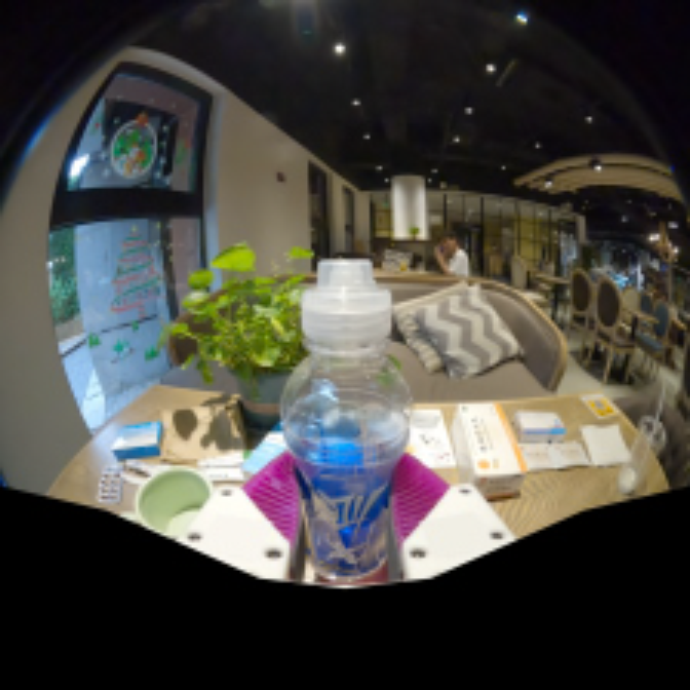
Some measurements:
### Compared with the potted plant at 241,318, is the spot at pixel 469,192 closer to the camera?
No.

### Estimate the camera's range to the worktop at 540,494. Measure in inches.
9.6in.

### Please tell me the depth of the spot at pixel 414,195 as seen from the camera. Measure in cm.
441.2cm.

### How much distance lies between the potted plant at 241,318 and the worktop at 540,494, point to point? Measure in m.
0.495m.

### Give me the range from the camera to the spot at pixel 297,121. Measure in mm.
2303mm.

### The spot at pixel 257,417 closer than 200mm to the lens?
No.

